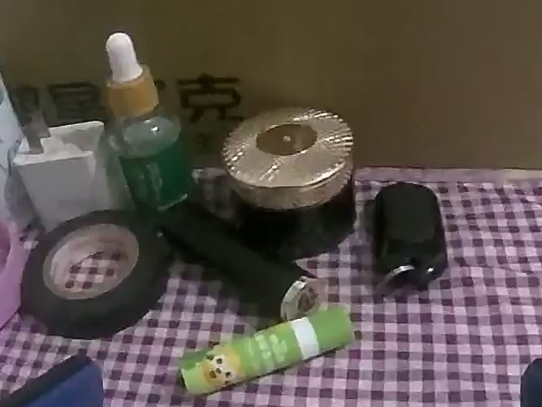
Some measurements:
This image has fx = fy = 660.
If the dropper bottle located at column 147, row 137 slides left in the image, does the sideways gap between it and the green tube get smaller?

no

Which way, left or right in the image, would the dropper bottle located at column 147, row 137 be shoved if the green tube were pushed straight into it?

left

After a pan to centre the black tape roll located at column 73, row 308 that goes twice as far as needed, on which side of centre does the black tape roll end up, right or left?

right

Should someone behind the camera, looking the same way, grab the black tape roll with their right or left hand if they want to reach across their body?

right

